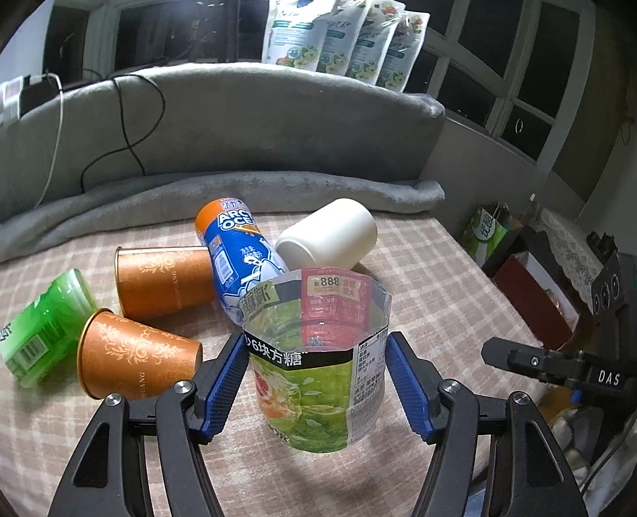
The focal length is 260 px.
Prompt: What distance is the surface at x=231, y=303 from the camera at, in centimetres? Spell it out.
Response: Eighteen centimetres

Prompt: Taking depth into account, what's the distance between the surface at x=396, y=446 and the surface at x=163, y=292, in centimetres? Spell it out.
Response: Twenty-two centimetres

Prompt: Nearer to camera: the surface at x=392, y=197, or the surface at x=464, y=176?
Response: The surface at x=392, y=197

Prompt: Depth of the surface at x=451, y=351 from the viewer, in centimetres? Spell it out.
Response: Twenty-four centimetres

